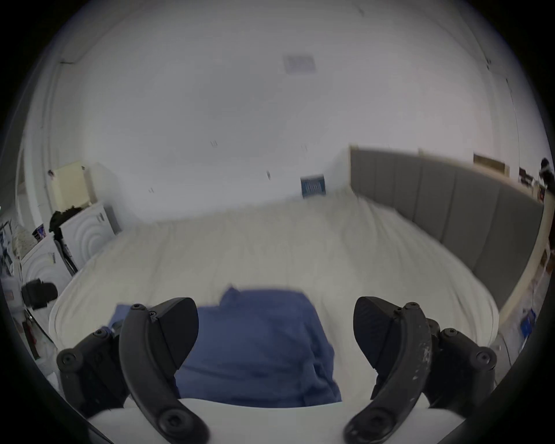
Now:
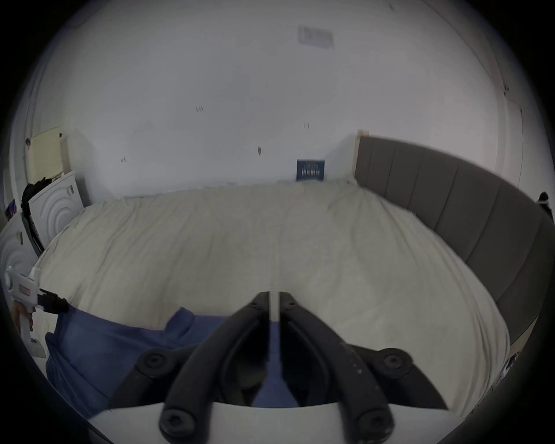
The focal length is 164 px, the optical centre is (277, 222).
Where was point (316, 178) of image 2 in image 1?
[319, 192]
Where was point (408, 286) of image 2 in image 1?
[384, 262]
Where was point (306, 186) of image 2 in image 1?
[310, 201]
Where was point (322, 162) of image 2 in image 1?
[321, 177]
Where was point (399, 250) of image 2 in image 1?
[380, 239]
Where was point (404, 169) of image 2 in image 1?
[385, 174]
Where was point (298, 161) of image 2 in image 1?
[301, 179]
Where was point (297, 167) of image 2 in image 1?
[301, 184]
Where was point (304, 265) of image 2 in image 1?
[307, 256]
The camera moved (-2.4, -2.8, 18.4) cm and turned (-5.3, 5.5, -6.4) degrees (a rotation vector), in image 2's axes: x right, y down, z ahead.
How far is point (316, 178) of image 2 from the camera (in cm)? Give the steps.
Match in image 1: (319, 192)
Lens distortion: small
With the camera's turn undone = (319, 192) rotated by (5.3, -5.5, 6.4) degrees = (307, 181)
Shift in x = 307 - 316 = -9 px, too small to triangulate
Estimated depth ≈ 100.7 cm
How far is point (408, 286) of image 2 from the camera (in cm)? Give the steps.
Match in image 1: (384, 262)
Lens distortion: too large to triangulate
Estimated depth ≈ 26.7 cm
